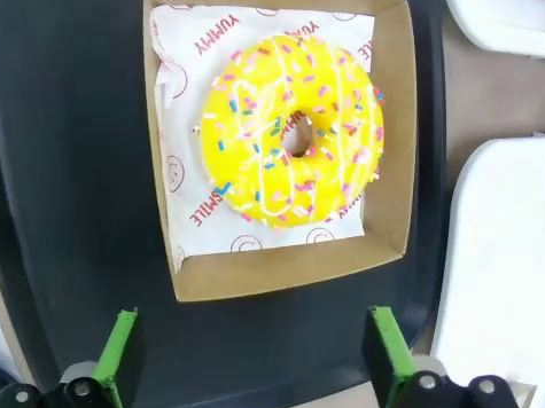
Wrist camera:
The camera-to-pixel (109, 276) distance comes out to 21.1 cm.
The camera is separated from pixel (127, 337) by 11.8 cm.
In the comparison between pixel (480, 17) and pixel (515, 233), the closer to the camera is pixel (480, 17).
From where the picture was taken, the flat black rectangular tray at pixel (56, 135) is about 18.5 cm away.
